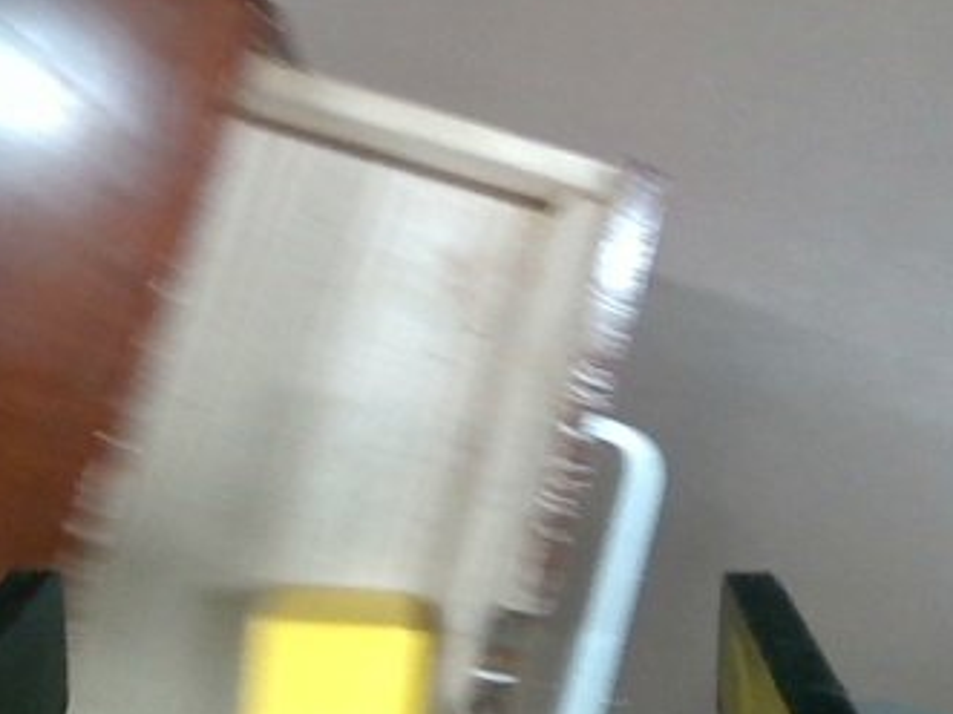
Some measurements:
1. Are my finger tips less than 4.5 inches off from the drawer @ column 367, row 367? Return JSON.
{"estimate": false}
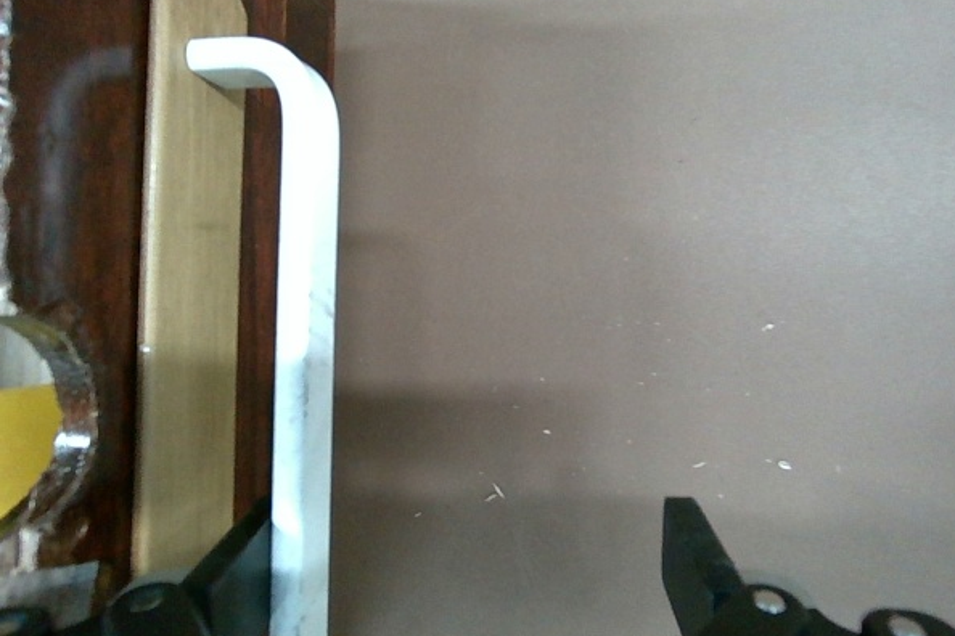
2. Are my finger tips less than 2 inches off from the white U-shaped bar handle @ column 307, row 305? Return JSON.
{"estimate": false}
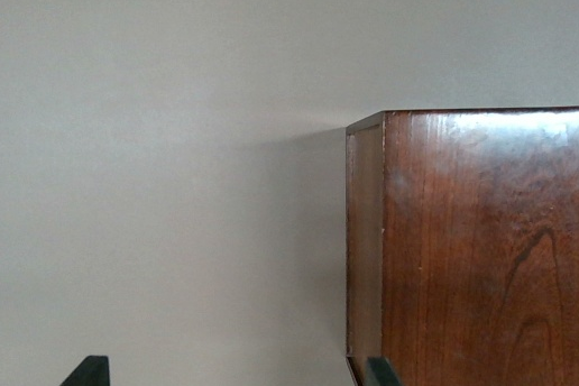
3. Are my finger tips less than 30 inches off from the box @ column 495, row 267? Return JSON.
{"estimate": true}
